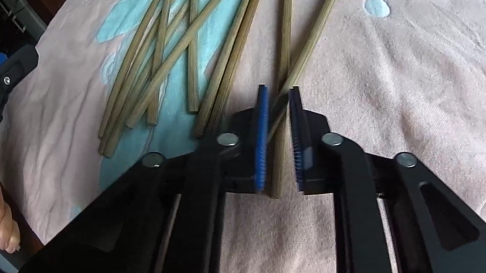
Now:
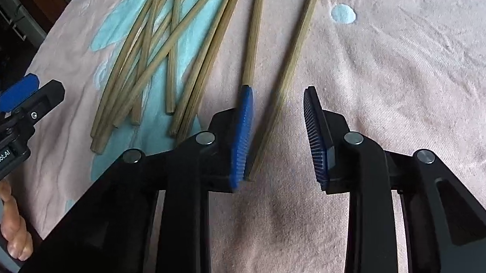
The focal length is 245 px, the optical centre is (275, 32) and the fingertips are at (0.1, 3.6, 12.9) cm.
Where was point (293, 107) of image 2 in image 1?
[334, 104]
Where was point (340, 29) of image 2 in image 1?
[377, 22]
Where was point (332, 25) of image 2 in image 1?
[367, 19]
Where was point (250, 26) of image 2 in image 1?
[282, 17]
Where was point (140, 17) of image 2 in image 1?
[152, 5]
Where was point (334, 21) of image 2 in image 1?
[368, 14]
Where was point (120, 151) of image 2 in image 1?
[136, 154]
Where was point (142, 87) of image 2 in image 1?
[159, 83]
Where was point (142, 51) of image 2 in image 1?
[157, 42]
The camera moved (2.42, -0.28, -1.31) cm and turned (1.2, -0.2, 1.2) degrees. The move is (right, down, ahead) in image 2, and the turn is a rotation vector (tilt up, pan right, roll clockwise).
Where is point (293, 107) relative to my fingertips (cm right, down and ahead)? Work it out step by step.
In image 1: (334, 104)
Lens distortion: small
Corrected for the turn = (334, 104) rotated by (-1.2, 0.2, -1.2) degrees = (337, 108)
Shift in x = 337 - 293 = 44 px
Pixels from centre = 337 - 275 = 62 px
Depth = (focal length * move right - pixels from centre * move ahead) / shift = (245 * 2.42 - 62 * (-1.31)) / 44 = (592.9 - (-81.22)) / 44 = 674.12 / 44 = 15.3 cm
Right of the camera ~ 1.2 cm
Down from the camera ~ 4.9 cm
From the fingertips = (right, down, depth) - fingertips = (1.2, 4.9, 15.3) - (0.1, 3.6, 12.9) = (1.1, 1.3, 2.4) cm
Between the fingers? no
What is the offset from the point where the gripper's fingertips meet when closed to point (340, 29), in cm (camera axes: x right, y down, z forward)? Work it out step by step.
In image 1: (377, 22)
Lens distortion: too large to triangulate
Estimated depth ~ 17.6 cm
Right of the camera ~ 4.9 cm
Down from the camera ~ -0.2 cm
From the fingertips = (right, down, depth) - fingertips = (4.9, -0.2, 17.6) - (0.1, 3.6, 12.9) = (4.8, -3.8, 4.7) cm
Between the fingers? no
